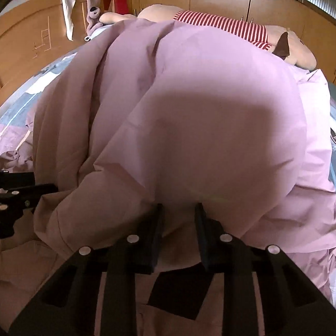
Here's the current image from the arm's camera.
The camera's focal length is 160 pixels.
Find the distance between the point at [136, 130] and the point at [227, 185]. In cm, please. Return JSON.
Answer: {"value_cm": 7.7}
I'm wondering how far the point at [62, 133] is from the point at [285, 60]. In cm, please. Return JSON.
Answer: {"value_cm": 88.4}
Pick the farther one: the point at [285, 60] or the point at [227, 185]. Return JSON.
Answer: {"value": "point at [285, 60]"}
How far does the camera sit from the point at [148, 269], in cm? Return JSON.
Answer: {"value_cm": 6.3}
